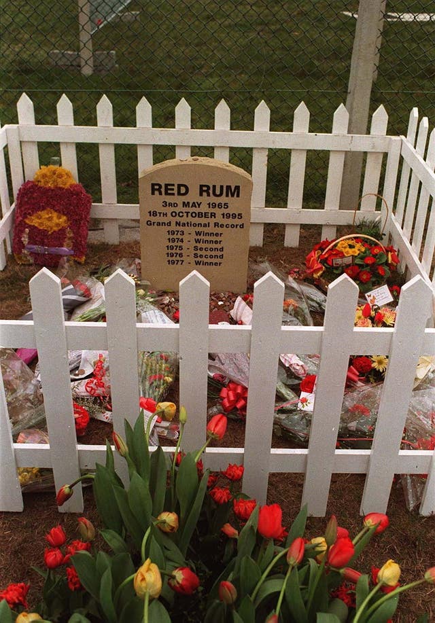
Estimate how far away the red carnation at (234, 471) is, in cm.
204.7
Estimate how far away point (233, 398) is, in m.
3.13
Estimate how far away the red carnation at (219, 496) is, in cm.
204.5
